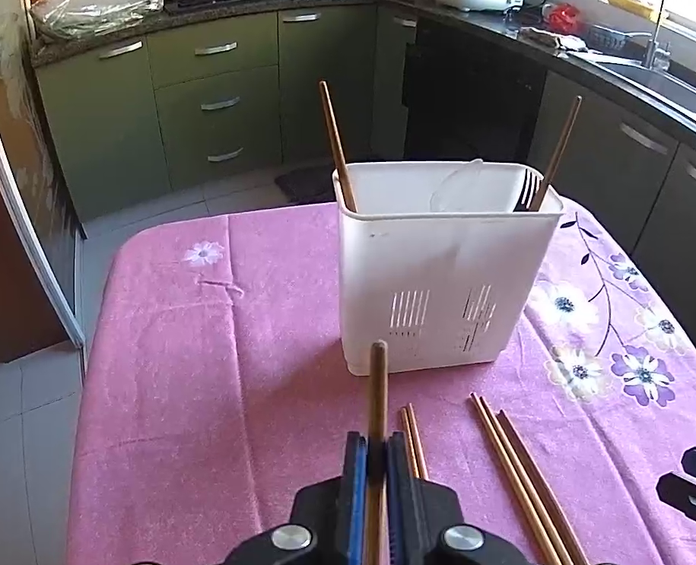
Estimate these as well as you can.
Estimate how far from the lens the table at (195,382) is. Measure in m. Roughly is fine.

0.36 metres

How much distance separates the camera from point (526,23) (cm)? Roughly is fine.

129 centimetres

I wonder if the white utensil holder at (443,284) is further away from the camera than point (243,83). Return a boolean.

false

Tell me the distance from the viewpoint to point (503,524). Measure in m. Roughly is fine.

0.27 metres

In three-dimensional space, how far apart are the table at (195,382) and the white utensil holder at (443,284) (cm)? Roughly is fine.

21 centimetres

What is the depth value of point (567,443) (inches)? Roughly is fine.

13 inches

